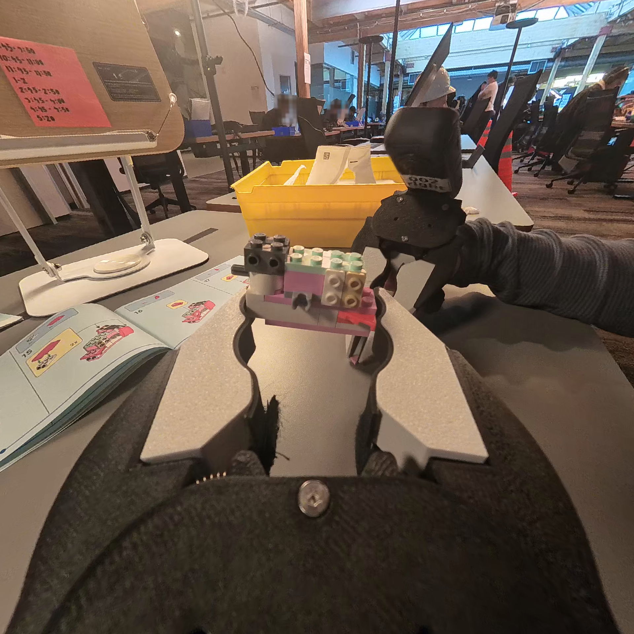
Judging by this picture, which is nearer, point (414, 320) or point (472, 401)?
point (472, 401)

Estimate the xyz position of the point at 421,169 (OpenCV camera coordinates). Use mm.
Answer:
(77, -108, 195)

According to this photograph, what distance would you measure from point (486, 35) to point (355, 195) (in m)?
7.52

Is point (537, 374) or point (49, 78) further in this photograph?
point (49, 78)

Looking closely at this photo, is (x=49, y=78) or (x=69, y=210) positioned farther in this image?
(x=69, y=210)

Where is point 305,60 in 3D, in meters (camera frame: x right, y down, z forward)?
(-0.206, -4.649, 4.817)

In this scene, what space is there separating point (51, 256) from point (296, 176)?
281.0cm

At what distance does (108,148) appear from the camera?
0.33 meters

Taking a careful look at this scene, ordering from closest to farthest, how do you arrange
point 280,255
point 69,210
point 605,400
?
point 280,255, point 605,400, point 69,210

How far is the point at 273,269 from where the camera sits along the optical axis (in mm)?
104

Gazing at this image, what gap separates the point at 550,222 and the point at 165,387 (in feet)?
11.30

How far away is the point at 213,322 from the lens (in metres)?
0.10

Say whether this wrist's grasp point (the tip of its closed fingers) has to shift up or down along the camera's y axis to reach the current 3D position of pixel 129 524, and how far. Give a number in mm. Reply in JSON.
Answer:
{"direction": "down", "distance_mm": 54}

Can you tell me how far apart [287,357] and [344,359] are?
0.170 ft

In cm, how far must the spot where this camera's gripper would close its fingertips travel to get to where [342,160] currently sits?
39.9

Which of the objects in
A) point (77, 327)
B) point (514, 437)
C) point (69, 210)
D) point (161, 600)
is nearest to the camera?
point (161, 600)

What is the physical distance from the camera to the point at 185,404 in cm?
7.2

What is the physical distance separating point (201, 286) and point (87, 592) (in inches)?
13.57

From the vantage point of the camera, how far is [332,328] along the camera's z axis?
0.12m

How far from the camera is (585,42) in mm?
4699

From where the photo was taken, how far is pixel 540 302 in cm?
27.6

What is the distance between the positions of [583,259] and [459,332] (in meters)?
0.13

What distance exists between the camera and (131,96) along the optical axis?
35.9 cm

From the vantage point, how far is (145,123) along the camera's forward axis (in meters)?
0.37

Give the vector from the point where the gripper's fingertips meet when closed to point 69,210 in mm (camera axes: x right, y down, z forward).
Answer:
(-3032, -1292, 3102)

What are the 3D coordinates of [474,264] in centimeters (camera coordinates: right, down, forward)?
(15.6, -5.2, 26.3)

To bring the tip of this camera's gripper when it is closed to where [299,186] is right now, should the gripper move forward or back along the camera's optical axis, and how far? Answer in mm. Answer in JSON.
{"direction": "forward", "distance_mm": 233}
